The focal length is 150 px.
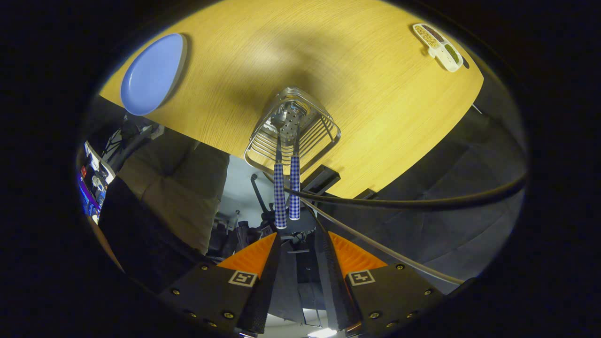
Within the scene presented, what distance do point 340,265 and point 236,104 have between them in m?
0.278

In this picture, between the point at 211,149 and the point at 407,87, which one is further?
the point at 211,149

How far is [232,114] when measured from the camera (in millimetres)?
228

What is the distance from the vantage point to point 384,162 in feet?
1.160

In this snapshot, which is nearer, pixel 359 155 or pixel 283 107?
pixel 283 107

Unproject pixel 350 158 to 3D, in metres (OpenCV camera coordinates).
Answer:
(0.104, -0.043, 0.336)

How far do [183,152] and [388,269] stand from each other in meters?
0.575

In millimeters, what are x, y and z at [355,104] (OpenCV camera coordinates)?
(89, -141, 234)

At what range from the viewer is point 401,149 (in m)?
0.321

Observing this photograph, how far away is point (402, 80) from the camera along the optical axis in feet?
0.609

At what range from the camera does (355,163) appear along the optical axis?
0.349 metres

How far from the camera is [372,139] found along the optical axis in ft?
0.971

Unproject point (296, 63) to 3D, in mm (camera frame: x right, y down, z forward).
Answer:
(-12, -192, 170)

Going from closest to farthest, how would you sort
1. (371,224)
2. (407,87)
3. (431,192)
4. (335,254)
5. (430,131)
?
(335,254), (407,87), (430,131), (431,192), (371,224)

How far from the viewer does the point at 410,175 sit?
545mm

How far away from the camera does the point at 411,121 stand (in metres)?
0.259

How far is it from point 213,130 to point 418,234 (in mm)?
786

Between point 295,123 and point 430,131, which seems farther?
point 430,131

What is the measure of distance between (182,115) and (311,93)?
9.79 inches

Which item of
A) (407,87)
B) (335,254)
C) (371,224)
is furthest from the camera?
(371,224)

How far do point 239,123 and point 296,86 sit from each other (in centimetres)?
12.5

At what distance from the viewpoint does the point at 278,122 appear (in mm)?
234
